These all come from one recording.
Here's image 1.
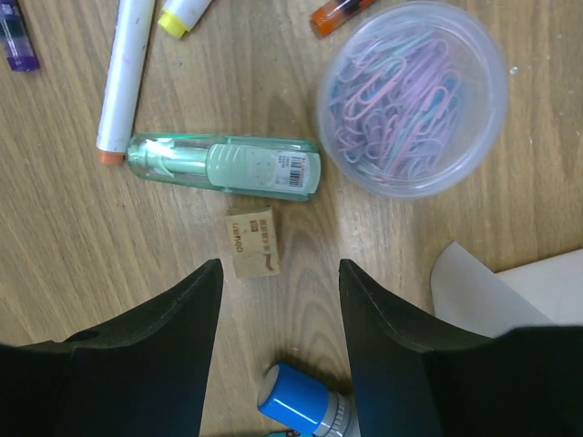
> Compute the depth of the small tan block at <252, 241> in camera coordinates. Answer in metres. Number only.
0.167
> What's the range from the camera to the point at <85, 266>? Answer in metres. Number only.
0.182
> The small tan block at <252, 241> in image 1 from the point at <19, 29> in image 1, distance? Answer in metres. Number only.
0.128
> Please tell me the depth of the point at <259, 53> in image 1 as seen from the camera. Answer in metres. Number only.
0.153
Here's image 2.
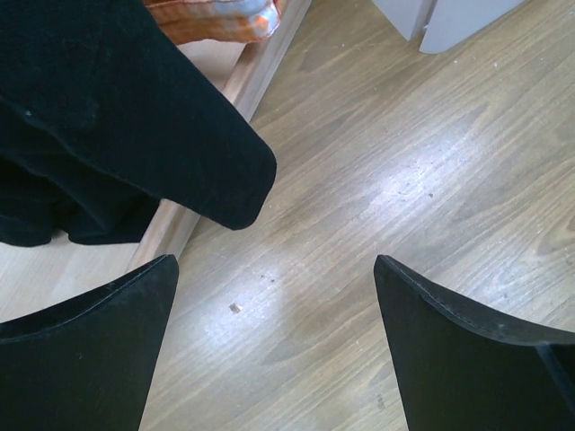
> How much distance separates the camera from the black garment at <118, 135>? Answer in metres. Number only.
0.131
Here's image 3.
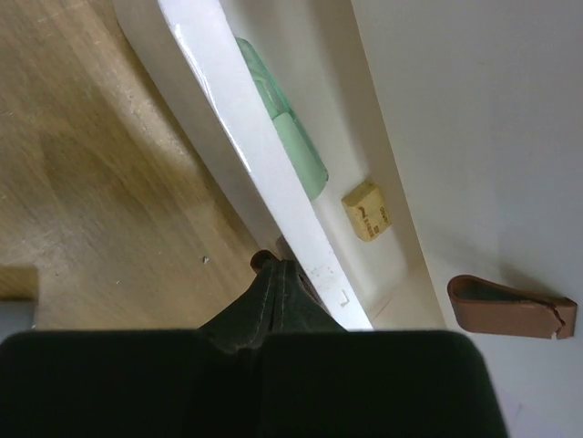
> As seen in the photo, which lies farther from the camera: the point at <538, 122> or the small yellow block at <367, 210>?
small yellow block at <367, 210>
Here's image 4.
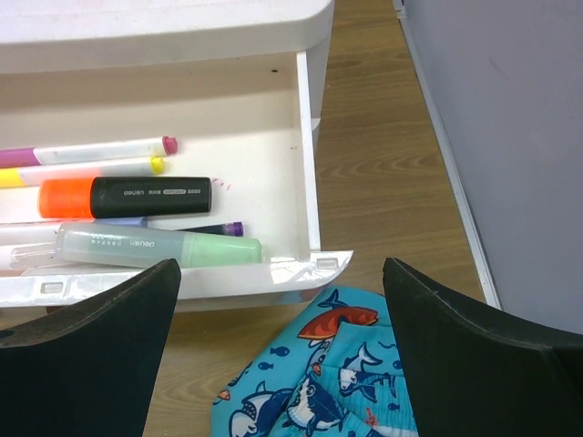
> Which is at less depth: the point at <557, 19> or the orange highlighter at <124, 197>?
orange highlighter at <124, 197>
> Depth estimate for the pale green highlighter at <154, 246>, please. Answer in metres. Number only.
0.205
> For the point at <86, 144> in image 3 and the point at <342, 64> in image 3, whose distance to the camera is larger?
point at <342, 64> in image 3
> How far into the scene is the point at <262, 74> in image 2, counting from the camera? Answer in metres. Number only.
0.341
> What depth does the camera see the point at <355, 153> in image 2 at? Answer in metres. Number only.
0.343
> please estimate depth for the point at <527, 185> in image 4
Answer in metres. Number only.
0.376
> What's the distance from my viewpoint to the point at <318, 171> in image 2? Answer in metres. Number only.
0.343
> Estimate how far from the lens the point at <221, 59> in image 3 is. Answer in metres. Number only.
0.090
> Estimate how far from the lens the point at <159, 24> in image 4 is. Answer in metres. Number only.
0.175
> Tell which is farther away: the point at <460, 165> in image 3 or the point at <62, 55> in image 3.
point at <62, 55> in image 3
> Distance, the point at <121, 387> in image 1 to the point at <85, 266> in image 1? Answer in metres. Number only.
0.143
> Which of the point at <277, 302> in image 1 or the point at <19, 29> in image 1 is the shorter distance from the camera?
point at <19, 29> in image 1
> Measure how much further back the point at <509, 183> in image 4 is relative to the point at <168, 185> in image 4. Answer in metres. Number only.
0.176
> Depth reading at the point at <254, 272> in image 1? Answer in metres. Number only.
0.172
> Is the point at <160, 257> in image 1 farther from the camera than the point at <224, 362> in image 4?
Nope.
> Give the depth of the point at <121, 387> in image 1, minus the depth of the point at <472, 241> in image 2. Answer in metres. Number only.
-0.254
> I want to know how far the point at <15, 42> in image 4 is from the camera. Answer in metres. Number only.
0.171
